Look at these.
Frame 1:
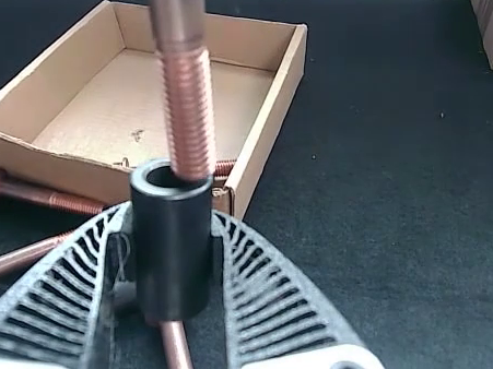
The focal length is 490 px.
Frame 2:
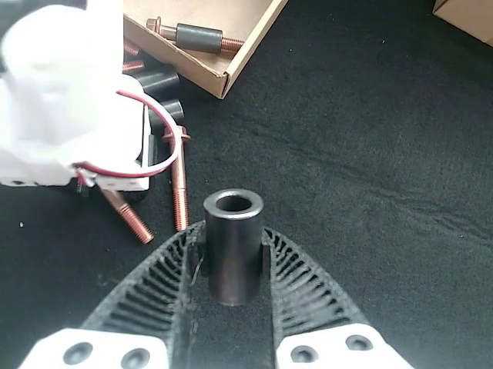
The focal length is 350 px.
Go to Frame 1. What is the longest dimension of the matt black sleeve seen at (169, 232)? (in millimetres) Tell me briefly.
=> End to end, the matt black sleeve seen at (169, 232) spans about 39 mm.
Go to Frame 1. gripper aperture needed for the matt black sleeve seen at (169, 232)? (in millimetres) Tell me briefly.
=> The breadth of the matt black sleeve seen at (169, 232) is about 19 mm.
